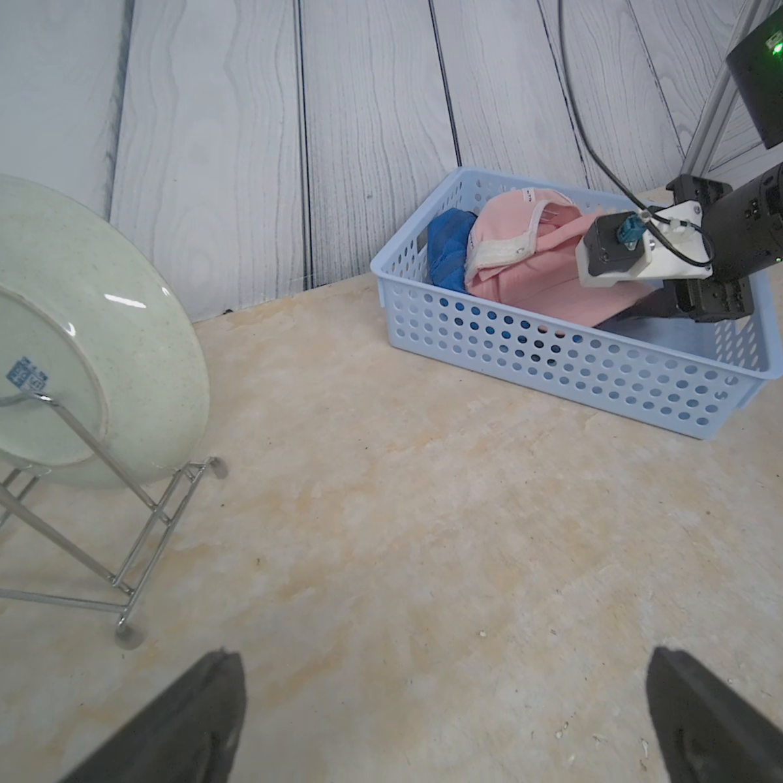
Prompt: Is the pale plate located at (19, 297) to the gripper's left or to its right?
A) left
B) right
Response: A

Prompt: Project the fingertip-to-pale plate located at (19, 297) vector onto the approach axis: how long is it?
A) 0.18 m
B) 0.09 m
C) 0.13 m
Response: C

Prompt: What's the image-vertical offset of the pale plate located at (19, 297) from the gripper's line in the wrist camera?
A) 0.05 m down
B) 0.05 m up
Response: B

